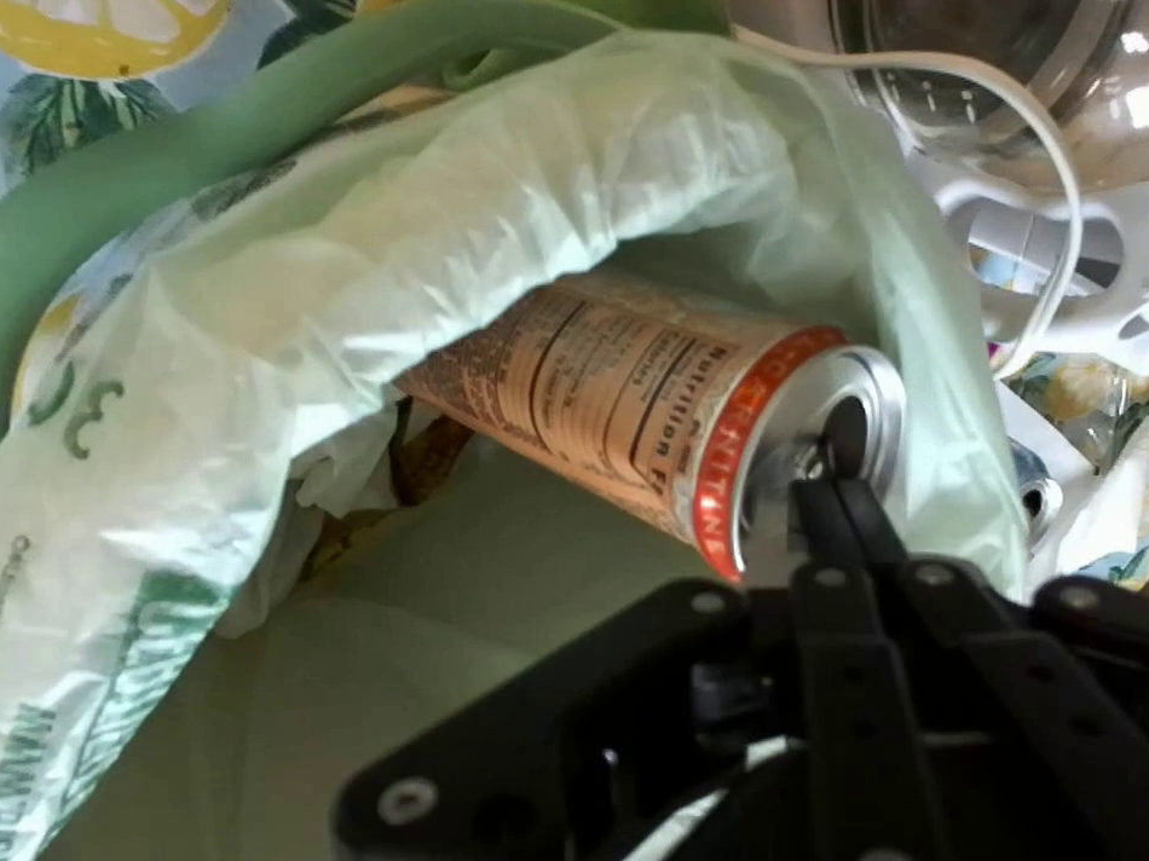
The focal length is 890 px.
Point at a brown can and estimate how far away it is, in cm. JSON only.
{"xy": [598, 394], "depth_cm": 17.5}
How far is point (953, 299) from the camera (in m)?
0.172
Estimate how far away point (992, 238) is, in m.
0.346
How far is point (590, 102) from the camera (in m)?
0.145
